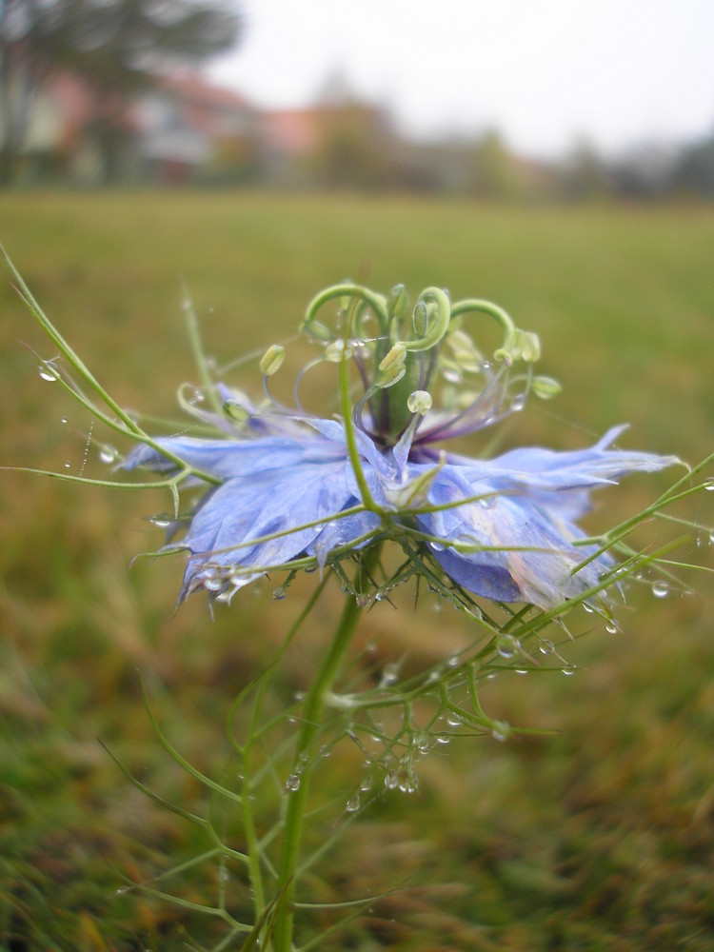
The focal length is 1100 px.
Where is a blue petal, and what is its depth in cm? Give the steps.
Pixel: (564, 466)
Edges: (465, 472), (676, 459)
Size in pixels = √((676 - 465)² + (472 - 459)²) = 211 px
True size ≈ 1.7 cm
Depth = focal length · true size / size in pixels = 1100 · 1.7 / 211 = 8.9 cm
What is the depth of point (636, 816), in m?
0.13
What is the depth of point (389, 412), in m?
0.09
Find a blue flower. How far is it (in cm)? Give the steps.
Pixel: (396, 464)
Edges: (122, 464), (670, 464)
Size in pixels = 670 - 122 = 548 px
True size ≈ 4.0 cm
Depth = focal length · true size / size in pixels = 1100 · 4.0 / 548 = 8.0 cm
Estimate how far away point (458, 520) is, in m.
0.08
